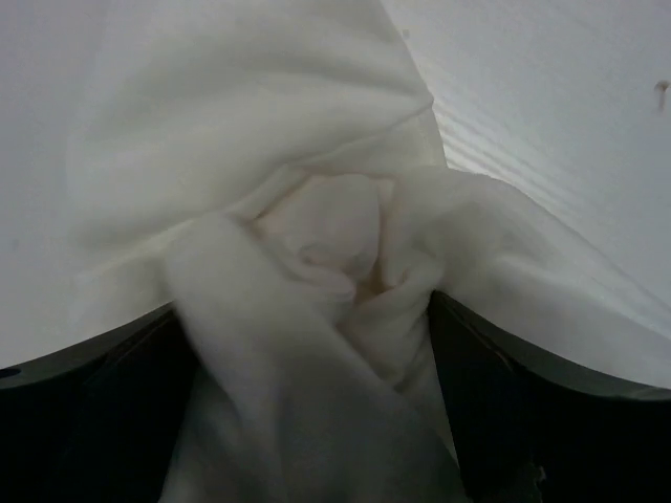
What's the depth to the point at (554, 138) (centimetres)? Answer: The depth is 14.2 centimetres.
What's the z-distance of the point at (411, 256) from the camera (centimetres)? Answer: Estimated at 13.8 centimetres.
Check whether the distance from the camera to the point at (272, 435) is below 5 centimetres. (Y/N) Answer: N
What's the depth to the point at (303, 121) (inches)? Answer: I'd say 5.3 inches.
